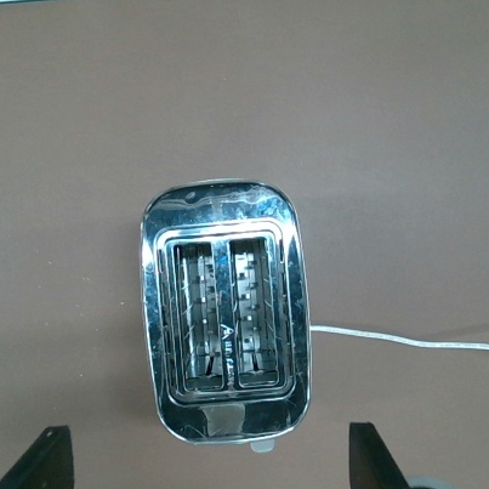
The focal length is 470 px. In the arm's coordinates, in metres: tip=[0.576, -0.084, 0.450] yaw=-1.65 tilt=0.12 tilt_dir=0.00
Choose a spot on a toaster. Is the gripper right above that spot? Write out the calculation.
Toaster: pixel (225, 320)
Where the gripper would land: (231, 325)
Gap right in the picture ≈ -0.006 m
Gap up in the picture ≈ 0.005 m
Picture right, in the arm's axes = (cos(yaw), sin(yaw)) = (cos(-1.65), sin(-1.65)) = (-0.079, -0.997)
Picture up, in the arm's axes = (-sin(yaw), cos(yaw)) = (0.997, -0.079)
Move = gap right · picture right + gap up · picture up = -0.006 · (-0.079, -0.997) + 0.005 · (0.997, -0.079) = (0.005, 0.006) m
Goal = tip + move = (0.576, -0.084) + (0.005, 0.006) = (0.581, -0.078) m
Distance to move = √(0.005² + 0.006²) = 0.008 m
Lined up (within 0.02 m)? 0.008 < 0.02, so yes
